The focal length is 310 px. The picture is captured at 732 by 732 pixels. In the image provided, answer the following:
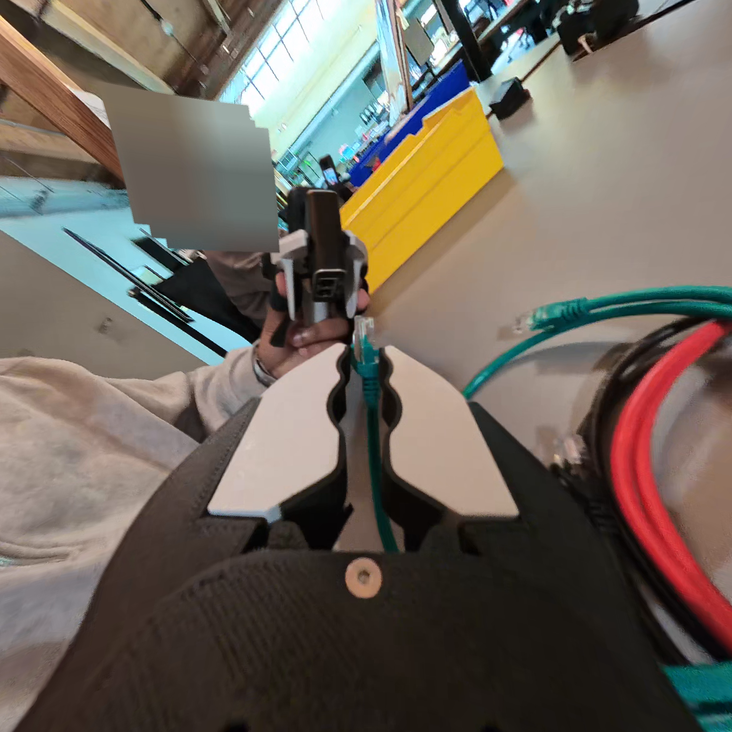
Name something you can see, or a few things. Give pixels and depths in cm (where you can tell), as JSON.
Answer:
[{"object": "yellow bin", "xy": [427, 190], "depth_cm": 41.9}, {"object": "grey table", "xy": [594, 198], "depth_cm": 25.2}, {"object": "green ethernet cord", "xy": [372, 396]}, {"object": "switch", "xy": [325, 245], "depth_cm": 19.7}, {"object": "grey sleeve", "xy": [99, 427], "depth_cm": 31.9}]

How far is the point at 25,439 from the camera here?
0.865ft

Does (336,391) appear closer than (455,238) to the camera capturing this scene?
Yes

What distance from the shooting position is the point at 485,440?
82mm

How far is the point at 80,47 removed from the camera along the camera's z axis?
117.42 inches

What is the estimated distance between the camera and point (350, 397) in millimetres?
339

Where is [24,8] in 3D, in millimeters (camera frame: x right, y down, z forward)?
(-2426, -2542, 2184)

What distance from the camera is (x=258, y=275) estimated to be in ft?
3.506

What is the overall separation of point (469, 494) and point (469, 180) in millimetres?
472

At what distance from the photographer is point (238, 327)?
1.235 m

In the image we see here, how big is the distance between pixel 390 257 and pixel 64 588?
466mm

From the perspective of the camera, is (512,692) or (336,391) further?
(336,391)

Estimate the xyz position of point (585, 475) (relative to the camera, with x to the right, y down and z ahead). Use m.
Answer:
(0.088, 0.044, 0.124)

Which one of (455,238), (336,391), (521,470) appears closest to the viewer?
(521,470)

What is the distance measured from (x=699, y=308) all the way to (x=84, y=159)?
18.323 feet

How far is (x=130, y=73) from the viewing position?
3.524m

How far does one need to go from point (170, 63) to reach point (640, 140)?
21.394ft

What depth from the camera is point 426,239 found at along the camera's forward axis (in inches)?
18.09
